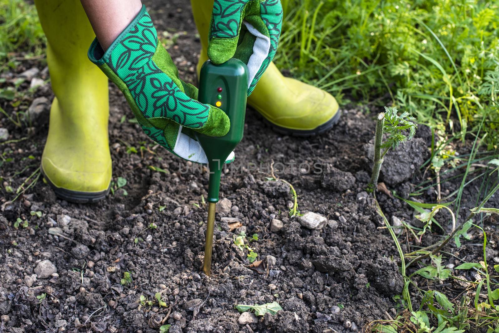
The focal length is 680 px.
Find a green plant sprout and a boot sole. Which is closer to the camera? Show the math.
Green plant sprout: pixel (394, 138), depth ≈ 79.0 cm
Boot sole: pixel (304, 131), depth ≈ 99.9 cm
Compare the depths: 79.0 < 99.9
Answer: green plant sprout
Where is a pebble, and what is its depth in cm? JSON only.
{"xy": [313, 221], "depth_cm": 84.2}
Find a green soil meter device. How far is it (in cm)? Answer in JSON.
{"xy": [220, 148], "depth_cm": 75.6}
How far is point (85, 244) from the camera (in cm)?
84.5
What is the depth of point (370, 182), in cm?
88.8
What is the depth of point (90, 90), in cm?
91.9
